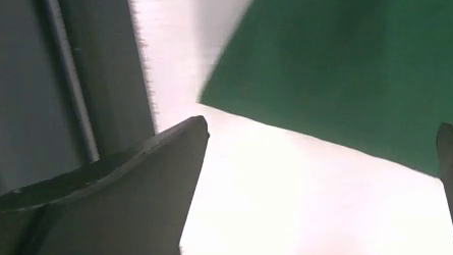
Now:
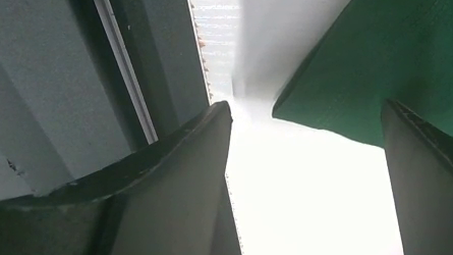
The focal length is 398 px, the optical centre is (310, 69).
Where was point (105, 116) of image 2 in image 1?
[41, 114]
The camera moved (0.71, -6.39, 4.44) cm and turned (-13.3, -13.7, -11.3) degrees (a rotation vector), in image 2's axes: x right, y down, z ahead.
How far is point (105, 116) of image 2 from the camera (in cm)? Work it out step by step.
Same point in image 1: (41, 114)
Lens distortion: small
With the camera's turn undone = (41, 114) rotated by (13.3, 13.7, 11.3) degrees = (165, -18)
Parallax in y = -18 - 116 = -134 px
Pixels from centre = -18 - 69 = -87 px
Depth = (focal length * move down - pixels from centre * move ahead) / parallax = (398 * (-6.39) - (-87) * 4.44) / (-134) = (-2543.22 - (-386.28)) / (-134) = -2156.94 / (-134) = 16.1 cm
